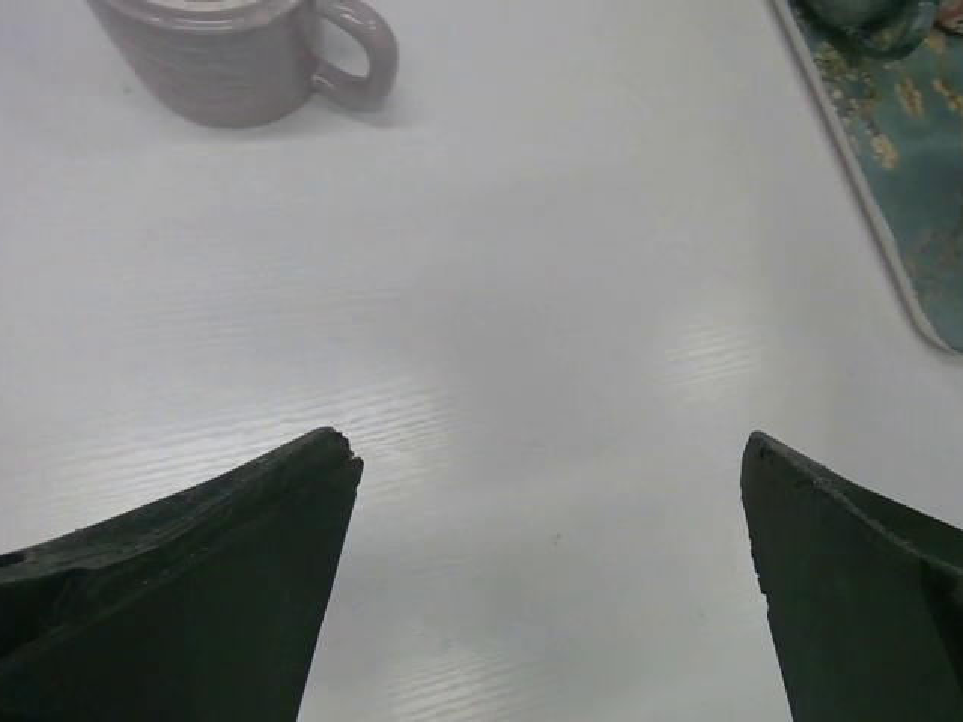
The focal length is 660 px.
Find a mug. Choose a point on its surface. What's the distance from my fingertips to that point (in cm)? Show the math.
Where the fingertips would meet: pixel (544, 440), depth ≈ 14.9 cm
Mug: pixel (221, 56), depth ≈ 27.3 cm
Ahead = object depth − fingertip depth = 27.3 − 14.9 = 12.4 cm
Right of the fingertips ≈ -14.0 cm
Down from the fingertips ≈ -14.8 cm
Straight-line distance = √(ahead² + right² + down²) = √(12.4² + (-14.0)² + (-14.8)²) = 23.8 cm
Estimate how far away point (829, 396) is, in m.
0.401
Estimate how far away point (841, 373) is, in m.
0.407
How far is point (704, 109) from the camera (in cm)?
41.9
